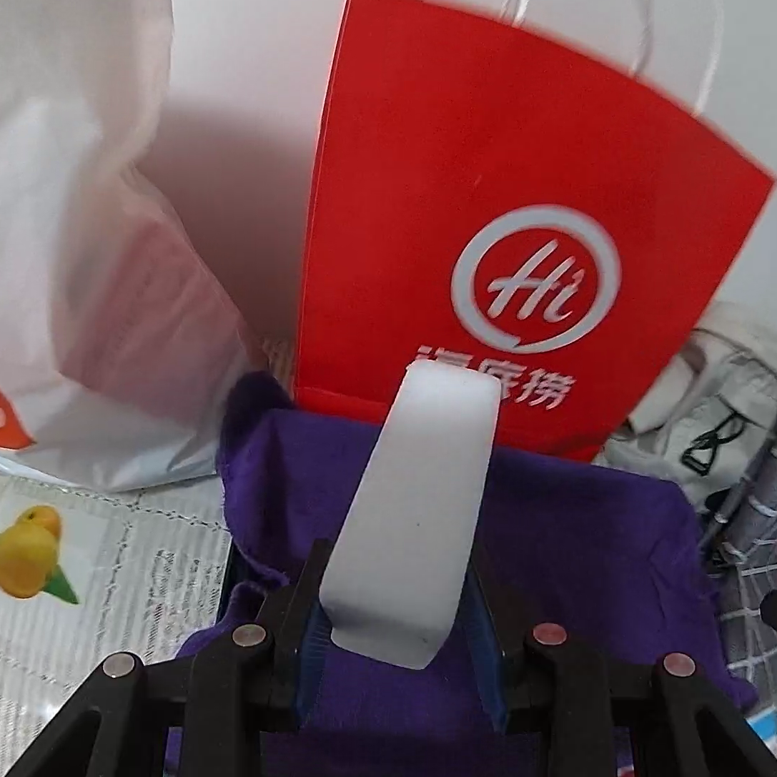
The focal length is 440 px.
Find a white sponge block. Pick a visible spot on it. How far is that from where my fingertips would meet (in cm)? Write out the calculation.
Where the fingertips would meet: pixel (395, 555), depth ≈ 13.1 cm
White sponge block: pixel (394, 577), depth ≈ 9.0 cm
Forward = object depth − fingertip depth = 9.0 − 13.1 = -4.1 cm
Right of the fingertips ≈ 0.0 cm
Down from the fingertips ≈ -0.6 cm
Straight-line distance = √(forward² + right² + down²) = √((-4.1)² + 0.0² + (-0.6)²) = 4.1 cm
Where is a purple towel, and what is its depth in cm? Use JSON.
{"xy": [600, 548], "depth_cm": 29.5}
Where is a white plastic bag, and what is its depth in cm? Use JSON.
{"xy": [68, 325], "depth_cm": 12.0}
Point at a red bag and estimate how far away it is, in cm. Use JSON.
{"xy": [517, 212], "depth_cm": 16.8}
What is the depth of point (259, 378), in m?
0.258
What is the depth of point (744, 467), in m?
0.286
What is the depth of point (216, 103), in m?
0.204
